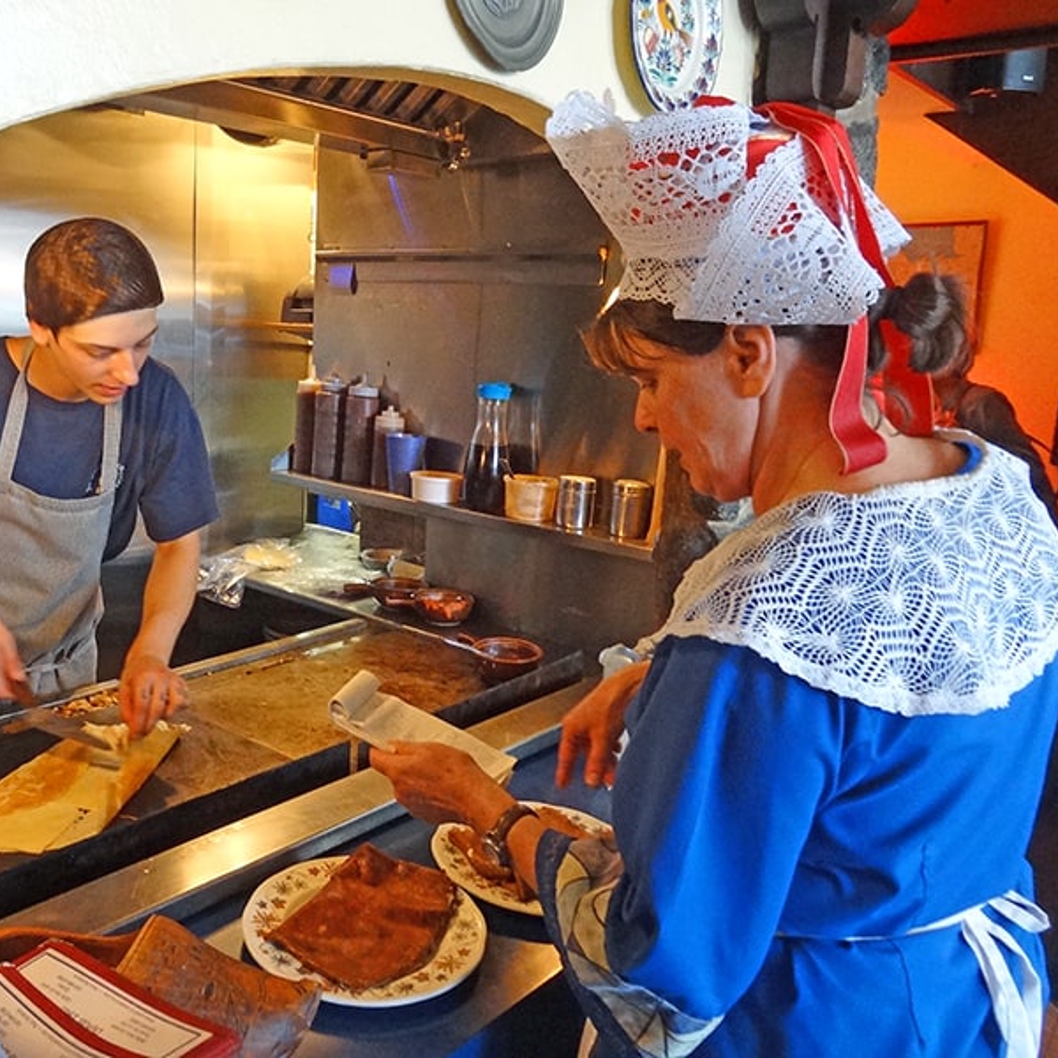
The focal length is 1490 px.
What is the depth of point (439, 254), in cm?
273.4
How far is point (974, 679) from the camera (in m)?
1.26
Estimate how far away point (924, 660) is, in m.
1.25
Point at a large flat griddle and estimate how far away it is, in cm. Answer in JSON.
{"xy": [210, 759], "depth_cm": 203.6}
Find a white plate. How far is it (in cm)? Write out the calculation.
Position in the image: (383, 995)
Edges: (242, 914), (475, 968)
Size in pixels = √((475 - 242)² + (968 - 914)²) = 239 px
Real size ≈ 26.0 cm
Distance = focal length × real size / size in pixels = 1490 × 26.0 / 239 = 162.1 cm
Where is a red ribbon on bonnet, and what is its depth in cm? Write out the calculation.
Position in the image: (856, 350)
Edges: (820, 113), (884, 455)
Size in pixels = √((884 - 820)² + (455 - 113)²) = 348 px
Real size ≈ 30.5 cm
Distance = focal length × real size / size in pixels = 1490 × 30.5 / 348 = 130.6 cm
